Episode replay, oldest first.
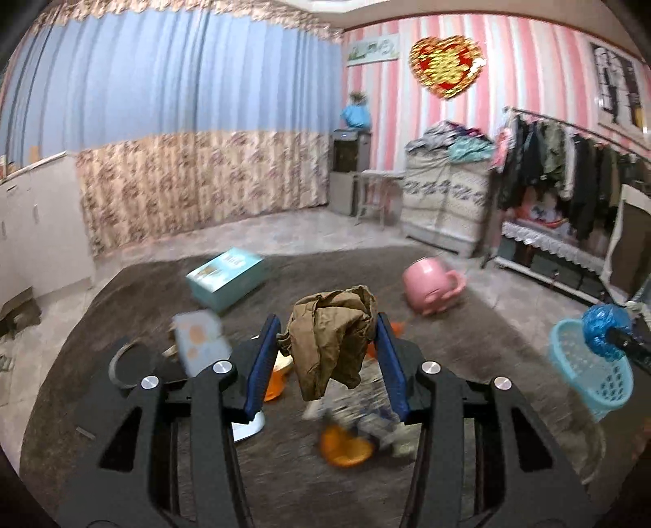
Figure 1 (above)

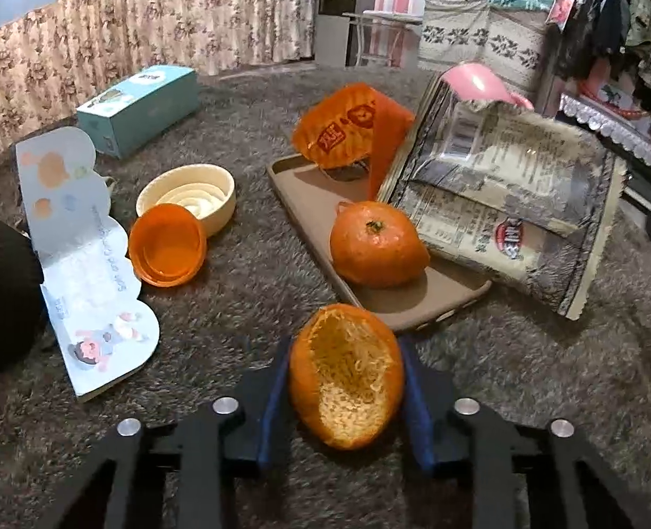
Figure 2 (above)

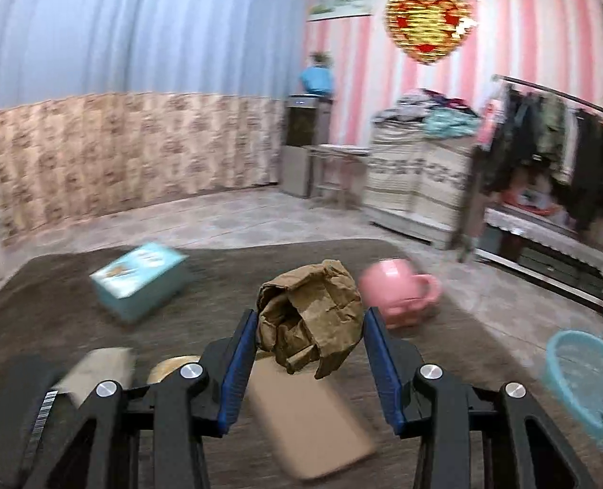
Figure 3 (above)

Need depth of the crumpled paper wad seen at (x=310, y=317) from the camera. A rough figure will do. 0.1 m.
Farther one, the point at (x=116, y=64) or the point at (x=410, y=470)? The point at (x=116, y=64).
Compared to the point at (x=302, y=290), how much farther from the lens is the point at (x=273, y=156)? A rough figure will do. 2.9 m.
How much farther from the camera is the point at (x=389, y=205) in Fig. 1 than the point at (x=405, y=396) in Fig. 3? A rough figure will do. 2.7 m.
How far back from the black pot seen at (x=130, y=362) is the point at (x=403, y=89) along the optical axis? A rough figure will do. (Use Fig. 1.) 2.1 m.
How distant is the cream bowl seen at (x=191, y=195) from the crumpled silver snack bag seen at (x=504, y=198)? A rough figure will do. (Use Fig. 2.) 0.2 m.
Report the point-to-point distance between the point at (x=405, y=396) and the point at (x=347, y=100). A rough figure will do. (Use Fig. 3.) 3.0 m.
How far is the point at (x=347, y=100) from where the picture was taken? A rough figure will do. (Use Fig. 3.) 2.7 m.
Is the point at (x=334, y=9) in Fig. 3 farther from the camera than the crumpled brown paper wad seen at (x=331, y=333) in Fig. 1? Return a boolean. True
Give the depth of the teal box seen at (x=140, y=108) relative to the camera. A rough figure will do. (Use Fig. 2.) 0.2 m.
